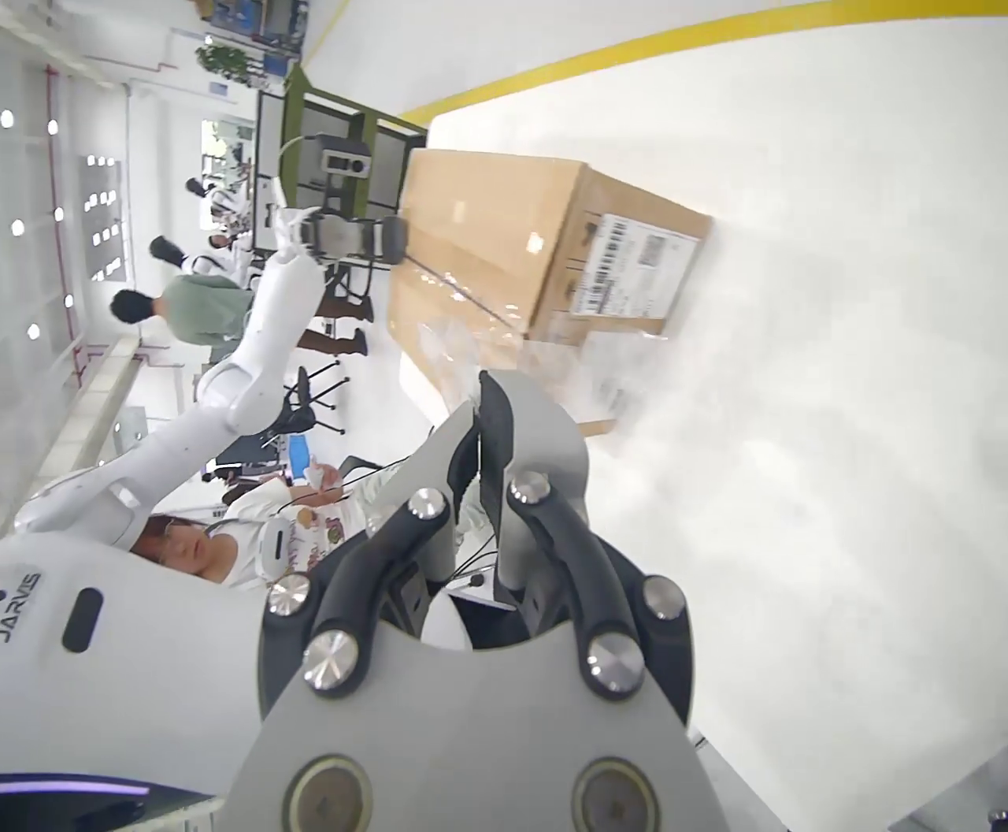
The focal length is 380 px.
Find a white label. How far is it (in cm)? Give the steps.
Pixel: (630, 265)
Edges: (622, 318), (651, 224)
Apparent size = √((651 - 622)² + (318 - 224)²) = 98 px
Actual size ≈ 7.8 cm
Distance from the camera = focal length × actual size / apparent size = 380 × 7.8 / 98 = 30.2 cm
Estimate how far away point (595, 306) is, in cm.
30.4
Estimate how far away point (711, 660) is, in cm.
33.9
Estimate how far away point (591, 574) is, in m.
0.068
